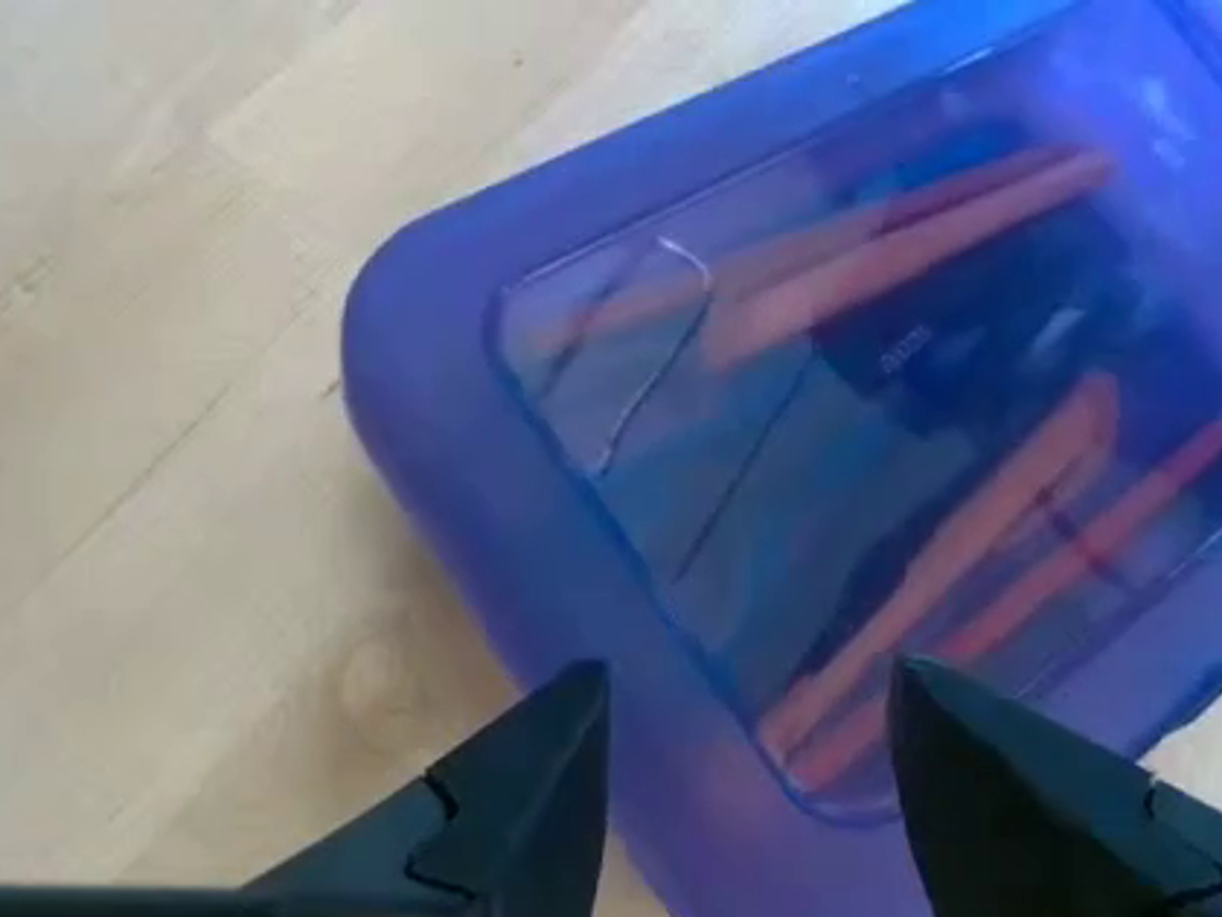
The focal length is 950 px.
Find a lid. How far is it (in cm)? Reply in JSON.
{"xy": [932, 362], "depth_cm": 20.2}
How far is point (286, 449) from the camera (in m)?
0.197
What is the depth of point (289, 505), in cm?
19.4
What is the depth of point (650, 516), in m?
0.183
